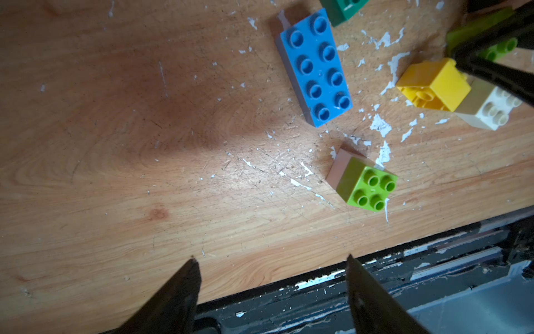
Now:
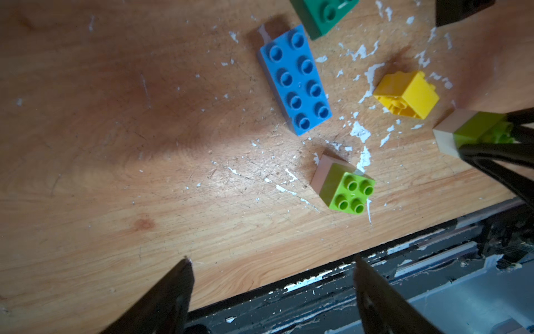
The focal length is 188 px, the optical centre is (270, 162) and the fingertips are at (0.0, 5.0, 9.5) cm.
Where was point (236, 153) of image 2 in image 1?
[251, 144]
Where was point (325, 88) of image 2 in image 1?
[346, 77]
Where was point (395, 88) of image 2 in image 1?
[422, 78]
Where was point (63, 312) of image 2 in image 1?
[81, 296]
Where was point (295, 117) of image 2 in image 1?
[314, 107]
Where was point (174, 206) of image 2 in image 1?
[188, 197]
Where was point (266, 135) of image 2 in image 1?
[282, 127]
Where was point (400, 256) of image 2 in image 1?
[417, 258]
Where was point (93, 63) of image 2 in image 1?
[112, 50]
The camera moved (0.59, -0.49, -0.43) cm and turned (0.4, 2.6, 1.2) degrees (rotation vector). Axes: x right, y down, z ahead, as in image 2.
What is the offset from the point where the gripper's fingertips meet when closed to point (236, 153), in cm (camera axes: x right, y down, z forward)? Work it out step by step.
In image 1: (251, 144)
Lens distortion: small
Without the rotation = (251, 144) rotated by (-0.4, -2.6, -1.2) degrees = (242, 146)
Parallax in y = 146 − 153 = -7 px, too small to triangulate
Depth by eye ≈ 16.0 cm
Right of the camera = (x − centre x) × depth / focal length = (236 − 270) × 16.0 / 188 = -2.9 cm
Down from the camera = (y − centre y) × depth / focal length = (153 − 162) × 16.0 / 188 = -0.8 cm
Offset = (right, down, depth) − fingertips = (-2.9, -0.8, 16.0) − (0.0, 5.0, 9.5) = (-2.9, -5.8, 6.5) cm
If I closed now, would that point be between the fingertips? no
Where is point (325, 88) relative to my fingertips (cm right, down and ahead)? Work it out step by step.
In image 1: (346, 77)
Lens distortion: small
Without the rotation = (346, 77) rotated by (-0.4, -2.6, -1.2) degrees = (334, 79)
Parallax in x = 334 − 325 = 9 px, too small to triangulate
Depth by eye ≈ 15.8 cm
Right of the camera ≈ 4.6 cm
Down from the camera ≈ -5.8 cm
Offset = (right, down, depth) − fingertips = (4.6, -5.8, 15.8) − (0.0, 5.0, 9.5) = (4.6, -10.8, 6.3) cm
If I closed now, would that point be between the fingertips? no
